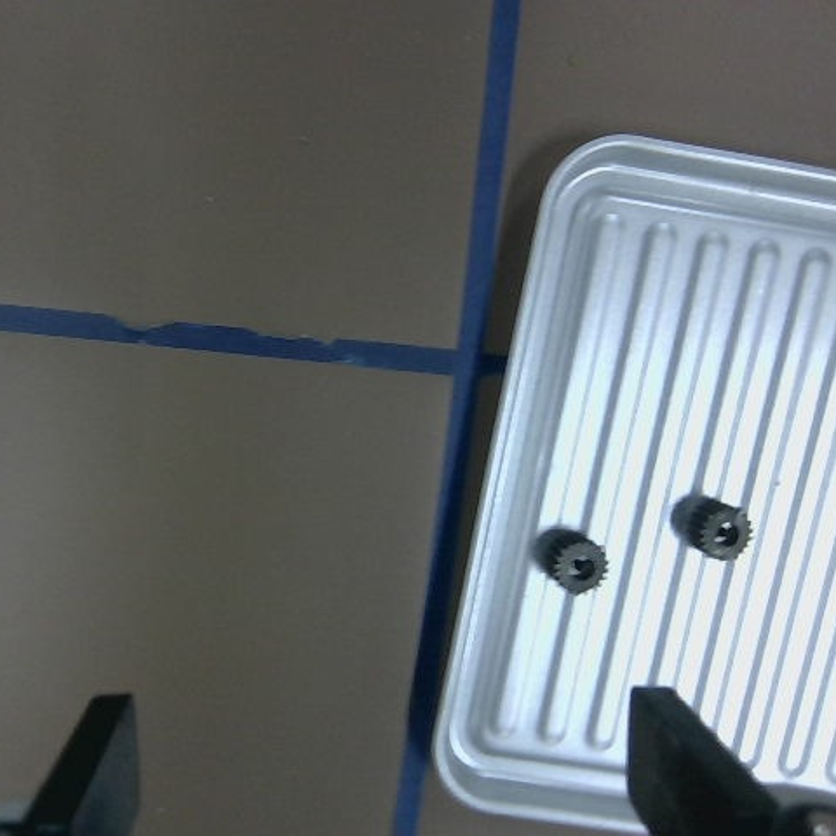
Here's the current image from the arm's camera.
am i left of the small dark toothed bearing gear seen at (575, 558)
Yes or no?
Yes
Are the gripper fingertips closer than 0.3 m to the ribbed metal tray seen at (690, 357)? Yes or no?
Yes
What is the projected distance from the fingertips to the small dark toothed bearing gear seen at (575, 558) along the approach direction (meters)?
0.149 m
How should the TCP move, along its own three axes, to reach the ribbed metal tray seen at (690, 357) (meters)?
Right 0.131 m, up 0.064 m, forward 0.160 m
